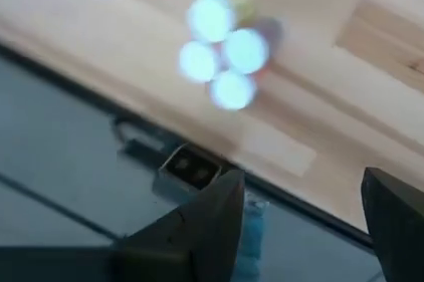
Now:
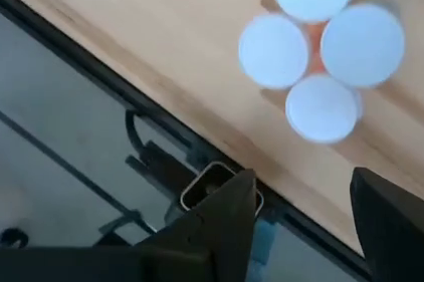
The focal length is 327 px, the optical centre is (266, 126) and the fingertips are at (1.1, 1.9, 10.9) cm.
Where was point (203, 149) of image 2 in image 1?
[174, 137]
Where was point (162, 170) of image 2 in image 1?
[144, 156]
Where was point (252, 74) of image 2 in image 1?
[190, 76]
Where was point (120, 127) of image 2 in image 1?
[105, 137]
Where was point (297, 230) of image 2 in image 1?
[262, 193]
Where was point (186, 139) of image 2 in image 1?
[160, 133]
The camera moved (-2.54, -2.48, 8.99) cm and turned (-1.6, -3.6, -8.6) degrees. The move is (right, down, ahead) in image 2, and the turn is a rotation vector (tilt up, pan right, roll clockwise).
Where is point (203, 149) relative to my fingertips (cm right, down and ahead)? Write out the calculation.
Match in image 1: (174, 137)
Lens distortion: small
With the camera's turn undone = (174, 137) rotated by (1.6, 3.6, 8.6) degrees = (196, 116)
Parallax in y = 116 − 149 = -33 px
Pixels from centre = 116 − 126 = -10 px
Depth = (focal length × move down − pixels from centre × move ahead) / parallax = (327 × (-2.48) − (-10) × 8.99) / (-33) = (-810.96 − (-89.9)) / (-33) = -721.06 / (-33) = 21.9 cm
Right of the camera = (x − centre x) × depth / focal length = (203 − 266) × 21.9 / 327 = -4.2 cm
Down from the camera = (y − centre y) × depth / focal length = (149 − 126) × 21.9 / 327 = 1.5 cm
From the fingertips = (right, down, depth) − fingertips = (-4.2, 1.5, 21.9) − (1.1, 1.9, 10.9) = (-5.3, -0.4, 11.0) cm
Between the fingers? no
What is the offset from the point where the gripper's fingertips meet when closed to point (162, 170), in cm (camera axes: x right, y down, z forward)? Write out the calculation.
Match in image 1: (144, 156)
Lens distortion: small
With the camera's turn undone = (144, 156) rotated by (1.6, 3.6, 8.6) degrees = (165, 130)
Parallax in y = 130 − 170 = -40 px
Pixels from centre = 130 − 126 = 4 px
Depth = (focal length × move down − pixels from centre × move ahead) / parallax = (327 × (-2.48) − 4 × 8.99) / (-40) = (-810.96 − 35.96) / (-40) = -846.92 / (-40) = 21.2 cm
Right of the camera = (x − centre x) × depth / focal length = (162 − 266) × 21.2 / 327 = -6.7 cm
Down from the camera = (y − centre y) × depth / focal length = (170 − 126) × 21.2 / 327 = 2.9 cm
From the fingertips = (right, down, depth) − fingertips = (-6.7, 2.9, 21.2) − (1.1, 1.9, 10.9) = (-7.8, 1.0, 10.3) cm
Between the fingers? no
